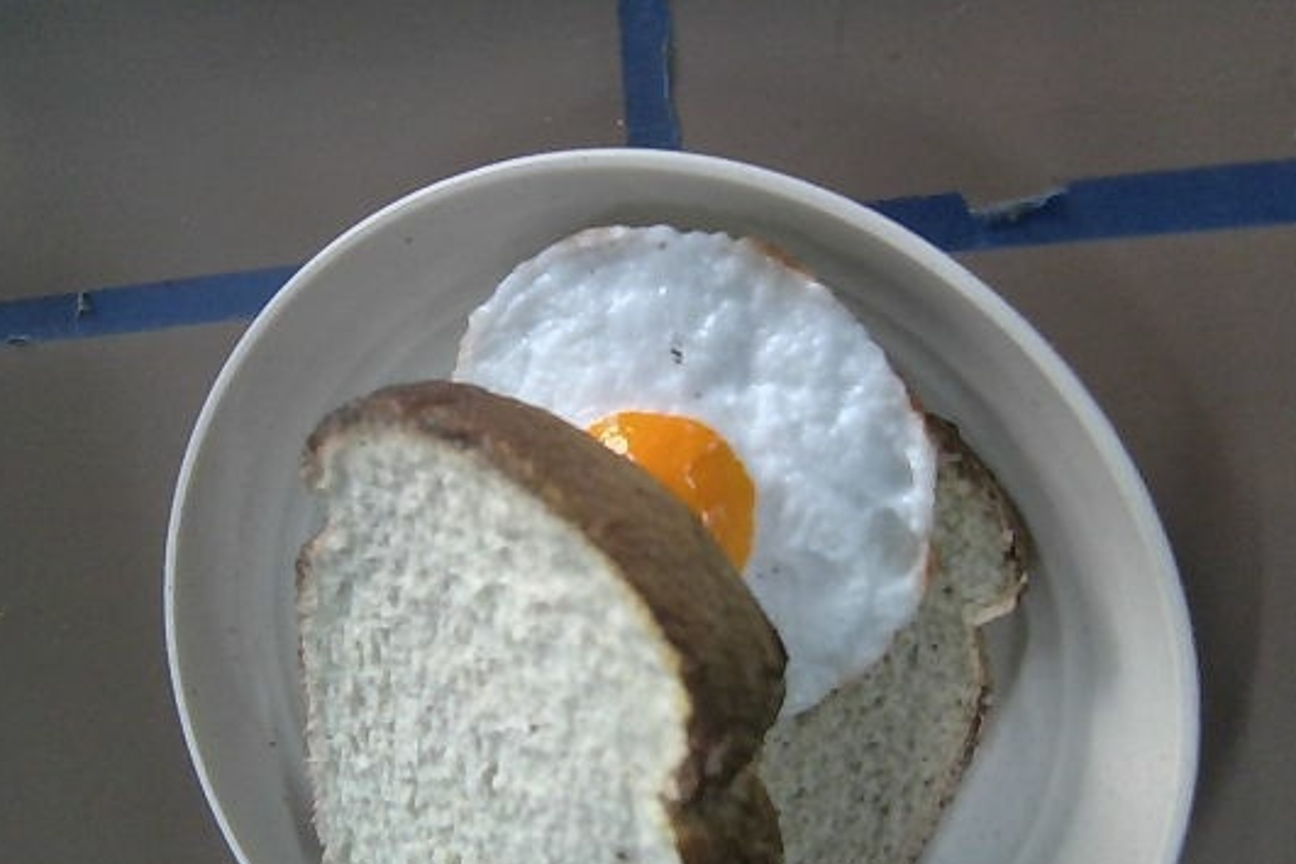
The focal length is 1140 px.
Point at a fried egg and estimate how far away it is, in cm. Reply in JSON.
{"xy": [730, 457], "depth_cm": 18.9}
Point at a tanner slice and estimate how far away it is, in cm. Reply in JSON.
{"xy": [901, 762], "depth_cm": 20.3}
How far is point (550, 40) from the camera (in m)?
0.21
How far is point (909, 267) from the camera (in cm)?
17.3
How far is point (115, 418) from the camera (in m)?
0.27
